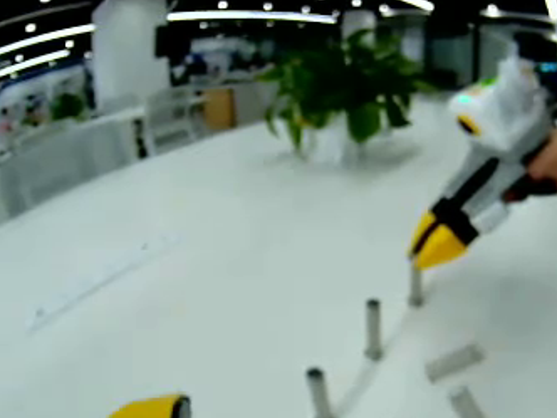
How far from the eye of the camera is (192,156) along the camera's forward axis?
103.5 centimetres

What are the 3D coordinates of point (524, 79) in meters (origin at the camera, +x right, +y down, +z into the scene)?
(0.182, -0.107, 0.216)

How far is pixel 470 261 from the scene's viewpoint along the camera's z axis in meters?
0.379

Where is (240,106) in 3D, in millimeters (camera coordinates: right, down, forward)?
(-489, -1190, 4099)

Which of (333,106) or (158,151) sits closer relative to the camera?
(333,106)

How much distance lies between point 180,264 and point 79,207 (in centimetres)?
47.5

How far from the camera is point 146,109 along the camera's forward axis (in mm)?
2878

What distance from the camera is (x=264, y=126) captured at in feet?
4.388

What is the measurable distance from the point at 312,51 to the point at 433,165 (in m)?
0.366

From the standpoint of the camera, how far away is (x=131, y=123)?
2778 millimetres

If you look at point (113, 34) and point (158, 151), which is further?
point (113, 34)

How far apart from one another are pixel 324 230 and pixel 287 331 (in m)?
0.205

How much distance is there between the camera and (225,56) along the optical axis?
555.7cm

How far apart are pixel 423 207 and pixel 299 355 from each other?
0.350 metres

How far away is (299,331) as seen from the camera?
0.321 m

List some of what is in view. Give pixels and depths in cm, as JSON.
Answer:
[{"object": "potted plant", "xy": [349, 91], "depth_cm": 66.9}]

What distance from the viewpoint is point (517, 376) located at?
21.5cm

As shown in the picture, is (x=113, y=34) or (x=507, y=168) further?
(x=113, y=34)
